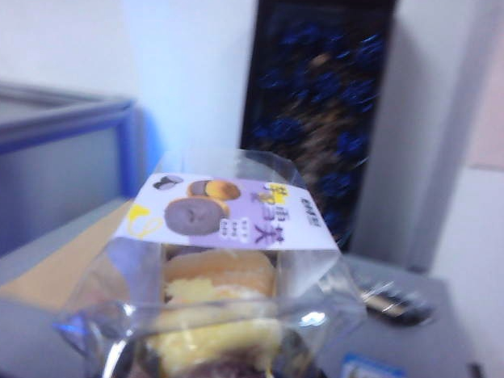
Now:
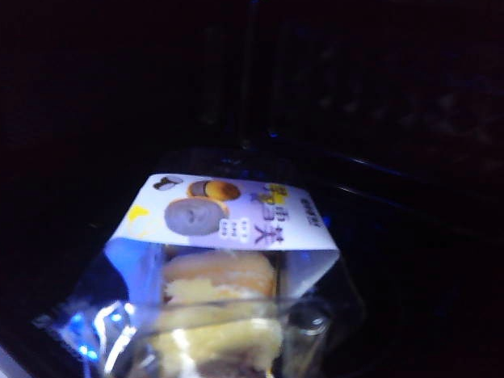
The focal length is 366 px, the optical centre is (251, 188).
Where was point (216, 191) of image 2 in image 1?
moved
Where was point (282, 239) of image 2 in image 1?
moved
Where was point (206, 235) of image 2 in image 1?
moved
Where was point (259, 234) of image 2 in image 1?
moved
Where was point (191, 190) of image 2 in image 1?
moved
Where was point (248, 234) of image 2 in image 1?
moved
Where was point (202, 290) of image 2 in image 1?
moved
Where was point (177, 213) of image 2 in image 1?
moved
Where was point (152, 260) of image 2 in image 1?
moved
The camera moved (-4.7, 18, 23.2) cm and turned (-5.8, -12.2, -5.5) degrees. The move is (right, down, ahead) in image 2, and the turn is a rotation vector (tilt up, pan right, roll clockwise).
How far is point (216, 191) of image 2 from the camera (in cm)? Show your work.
Same point in image 1: it moved, so can't triangulate
Estimated depth ≈ 11.5 cm
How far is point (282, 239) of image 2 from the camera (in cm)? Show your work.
Same point in image 1: it moved, so can't triangulate
Estimated depth ≈ 10.0 cm
